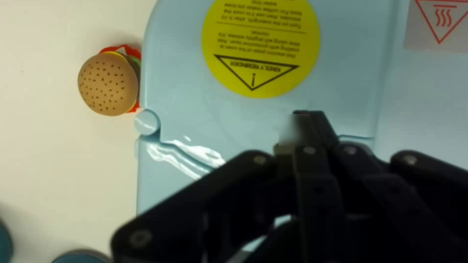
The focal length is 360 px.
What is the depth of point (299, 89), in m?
0.199
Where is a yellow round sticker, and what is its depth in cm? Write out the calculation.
Position in the image: (259, 27)
Edge pixels: (201, 38), (319, 38)
Size in the image = 319 - 201 = 118 px
True size: about 6.5 cm
Depth = focal length * true size / size in the image = 360 * 6.5 / 118 = 19.8 cm
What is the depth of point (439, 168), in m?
0.115
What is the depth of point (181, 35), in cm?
20.4
